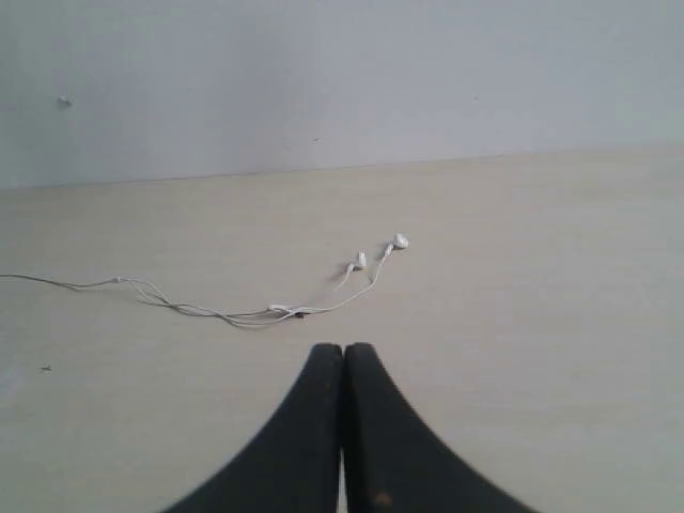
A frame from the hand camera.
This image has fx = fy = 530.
### How much distance separates the camera from the point at (421, 77)? A rough figure will do.
Roughly 691 mm.

### Of the point at (605, 345) and the point at (431, 450), which lies nearer to the camera?
the point at (431, 450)

### Please report the distance between the lens and the point at (100, 302). A rough figure will do.
It's 537 mm away.

### Less than 300 mm between the lens and the point at (37, 107)? Yes or no?
no

### Need depth of the point at (304, 106) from the camera. A rough figure will do.
Approximately 724 mm.

### I want to know how far the point at (468, 64) is from the camera. A rough figure will do.
677 mm.

